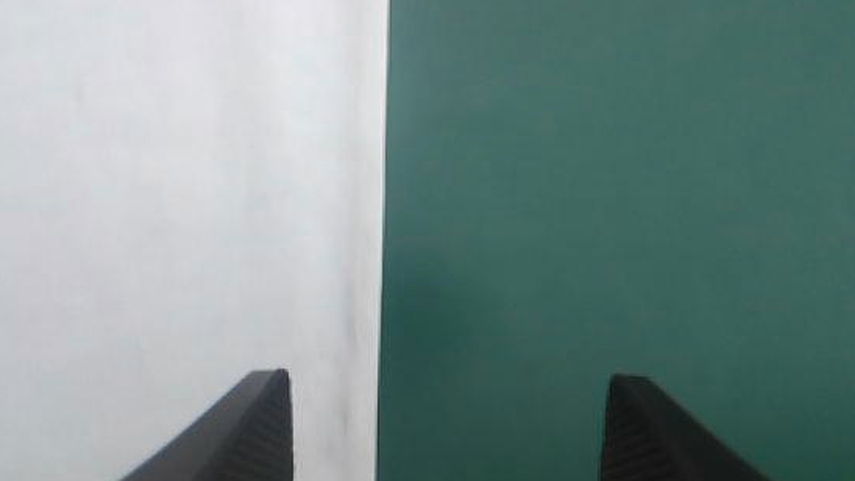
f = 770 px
The left-right offset of the T-shirt @ column 147, row 121 with respect to the end effector is 92 millimetres to the left.
Along the gripper's pointing direction, the T-shirt @ column 147, row 121 lies ahead of the fingertips by 132 millimetres.
In the gripper's camera frame, the direction toward the T-shirt @ column 147, row 121 is up.
